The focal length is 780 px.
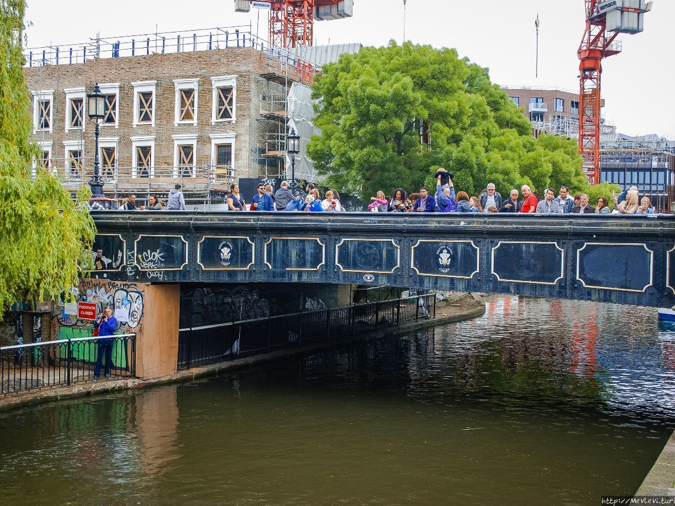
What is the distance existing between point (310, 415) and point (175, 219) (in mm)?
6223

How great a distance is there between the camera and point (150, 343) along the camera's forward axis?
19863 millimetres

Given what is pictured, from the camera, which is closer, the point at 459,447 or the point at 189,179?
the point at 459,447

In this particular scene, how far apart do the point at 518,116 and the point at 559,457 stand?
30.3 metres

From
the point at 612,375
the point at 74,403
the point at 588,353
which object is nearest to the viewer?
the point at 74,403

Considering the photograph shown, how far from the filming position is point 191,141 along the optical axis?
125ft

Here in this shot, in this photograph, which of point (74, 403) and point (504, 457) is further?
point (74, 403)

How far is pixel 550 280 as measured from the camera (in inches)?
633

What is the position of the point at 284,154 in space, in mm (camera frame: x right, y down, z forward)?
(-2587, -4797, 37752)

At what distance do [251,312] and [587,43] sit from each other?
6174 centimetres

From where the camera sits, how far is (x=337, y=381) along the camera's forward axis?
843 inches

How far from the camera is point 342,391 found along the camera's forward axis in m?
20.1

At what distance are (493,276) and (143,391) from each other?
8922 mm

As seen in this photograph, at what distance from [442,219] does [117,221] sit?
8.65 metres

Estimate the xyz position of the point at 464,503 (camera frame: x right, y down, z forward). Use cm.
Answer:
(196, 387, 1203)

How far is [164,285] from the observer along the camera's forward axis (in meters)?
20.5

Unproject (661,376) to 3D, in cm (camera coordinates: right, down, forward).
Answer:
(929, 354, 2243)

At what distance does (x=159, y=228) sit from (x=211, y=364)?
4471mm

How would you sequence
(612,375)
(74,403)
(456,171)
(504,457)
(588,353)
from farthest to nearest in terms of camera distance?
(456,171)
(588,353)
(612,375)
(74,403)
(504,457)

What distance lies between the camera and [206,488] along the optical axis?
40.8 ft

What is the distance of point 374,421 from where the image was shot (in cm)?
1701

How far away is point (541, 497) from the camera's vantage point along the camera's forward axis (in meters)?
12.3

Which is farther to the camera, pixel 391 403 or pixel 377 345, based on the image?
pixel 377 345
